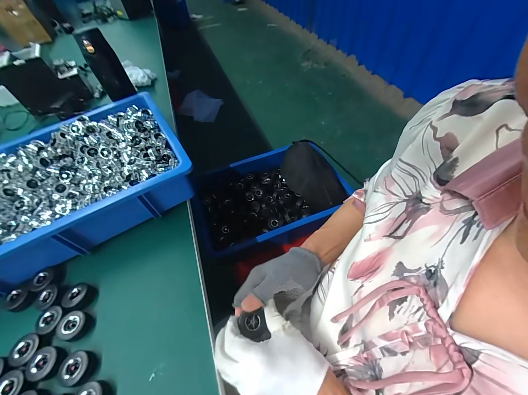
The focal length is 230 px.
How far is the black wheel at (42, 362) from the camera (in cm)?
30.6
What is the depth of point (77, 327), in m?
0.319
